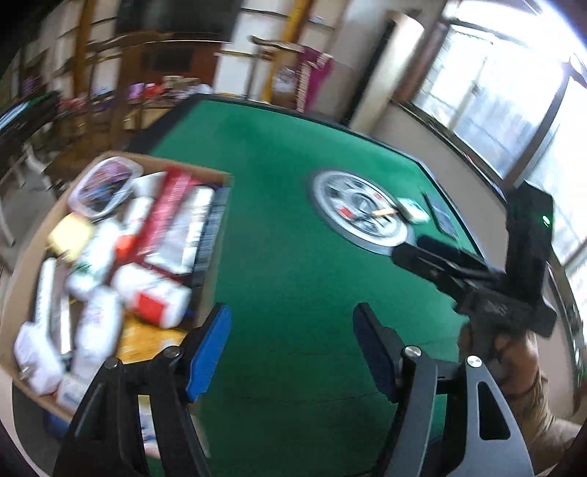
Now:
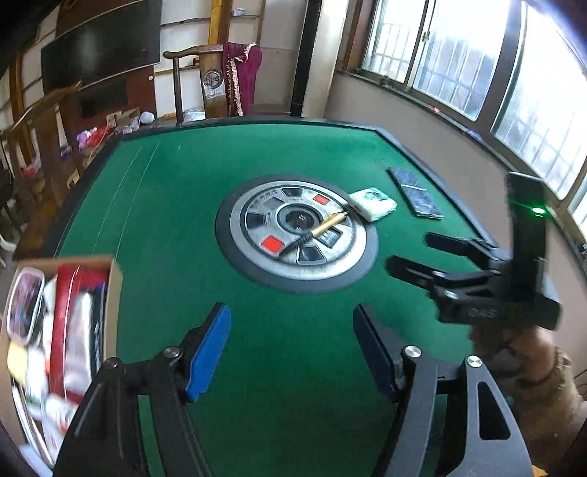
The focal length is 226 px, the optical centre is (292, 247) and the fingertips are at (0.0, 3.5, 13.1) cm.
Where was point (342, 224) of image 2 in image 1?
[391, 217]
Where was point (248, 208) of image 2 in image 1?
[327, 183]
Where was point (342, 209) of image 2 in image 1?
[391, 207]
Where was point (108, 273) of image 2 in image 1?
[220, 184]
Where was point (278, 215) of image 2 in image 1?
[349, 195]
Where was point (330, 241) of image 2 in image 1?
[383, 224]
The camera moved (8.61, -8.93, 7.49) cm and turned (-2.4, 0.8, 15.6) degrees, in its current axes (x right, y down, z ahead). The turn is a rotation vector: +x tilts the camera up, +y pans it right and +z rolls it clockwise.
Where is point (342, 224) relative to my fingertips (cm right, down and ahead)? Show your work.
Match in image 1: (391, 217)
Lens distortion: too large to triangulate
Estimated depth ~ 32.7 cm
Right of the camera ~ 7.4 cm
Down from the camera ~ -3.4 cm
Offset = (right, down, depth) - fingertips = (7.4, -3.4, 32.7) - (0.0, 3.5, 13.1) = (7.4, -6.9, 19.6) cm
Is that point where the fingertips would close? no
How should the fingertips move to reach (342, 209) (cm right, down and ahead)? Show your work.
Match in image 1: (391, 207)
Lens distortion: too large to triangulate
Estimated depth ~ 34.9 cm
Right of the camera ~ 7.9 cm
Down from the camera ~ -6.0 cm
Offset = (right, down, depth) - fingertips = (7.9, -6.0, 34.9) - (0.0, 3.5, 13.1) = (7.9, -9.5, 21.8) cm
Is that point where the fingertips would close? no
